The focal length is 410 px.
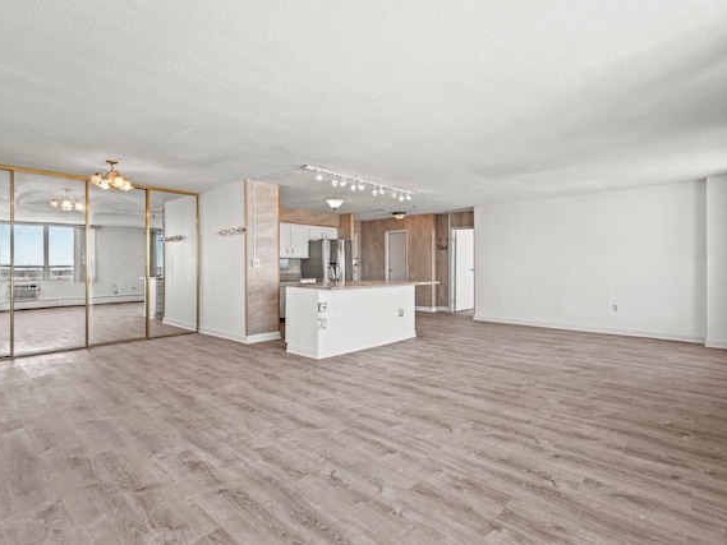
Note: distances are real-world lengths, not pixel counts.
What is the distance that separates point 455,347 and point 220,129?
4413mm

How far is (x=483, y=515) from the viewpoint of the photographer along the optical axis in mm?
2038

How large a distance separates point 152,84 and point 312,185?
400cm

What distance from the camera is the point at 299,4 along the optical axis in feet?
6.89

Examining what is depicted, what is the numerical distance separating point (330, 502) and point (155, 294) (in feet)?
21.5

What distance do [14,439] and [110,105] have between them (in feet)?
8.73

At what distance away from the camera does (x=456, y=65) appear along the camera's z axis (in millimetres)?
2724

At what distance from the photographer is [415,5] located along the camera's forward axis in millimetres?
2097

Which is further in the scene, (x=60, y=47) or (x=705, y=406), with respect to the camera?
(x=705, y=406)

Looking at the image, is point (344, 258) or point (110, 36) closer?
point (110, 36)

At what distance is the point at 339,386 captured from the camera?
4272mm

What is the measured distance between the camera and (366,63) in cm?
270

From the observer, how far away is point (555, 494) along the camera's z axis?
7.27 ft

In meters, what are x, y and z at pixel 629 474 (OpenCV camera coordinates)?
(1.60, 1.22, 2.42)

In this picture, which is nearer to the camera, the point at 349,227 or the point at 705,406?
the point at 705,406

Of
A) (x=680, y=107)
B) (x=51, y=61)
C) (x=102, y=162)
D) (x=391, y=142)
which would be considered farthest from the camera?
(x=102, y=162)

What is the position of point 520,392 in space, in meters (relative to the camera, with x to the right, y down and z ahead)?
(1.56, 1.19, 4.00)

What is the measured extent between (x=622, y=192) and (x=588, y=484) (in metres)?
6.49

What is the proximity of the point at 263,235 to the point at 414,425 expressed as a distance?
458 centimetres

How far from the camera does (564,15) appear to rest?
2.18 m

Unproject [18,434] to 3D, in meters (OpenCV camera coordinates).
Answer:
(-2.57, 1.21, 3.09)

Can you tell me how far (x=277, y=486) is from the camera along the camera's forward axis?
2.33m

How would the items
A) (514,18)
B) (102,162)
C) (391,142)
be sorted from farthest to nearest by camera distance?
1. (102,162)
2. (391,142)
3. (514,18)
